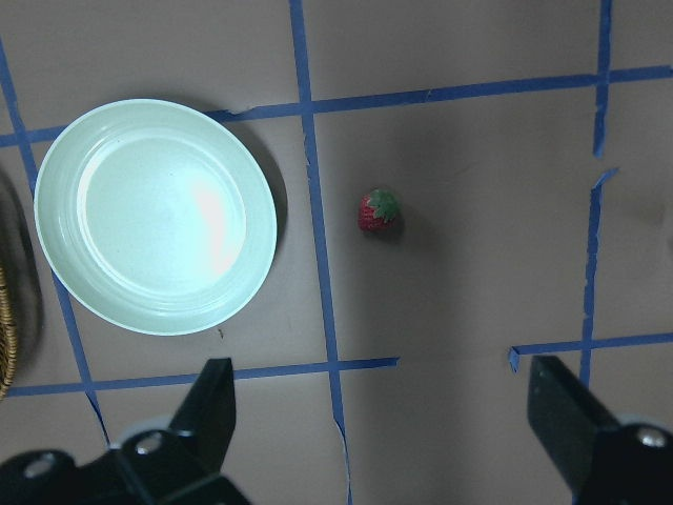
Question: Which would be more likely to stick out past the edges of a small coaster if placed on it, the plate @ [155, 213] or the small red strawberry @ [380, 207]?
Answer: the plate

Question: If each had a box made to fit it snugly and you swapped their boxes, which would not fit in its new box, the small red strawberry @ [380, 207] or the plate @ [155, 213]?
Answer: the plate

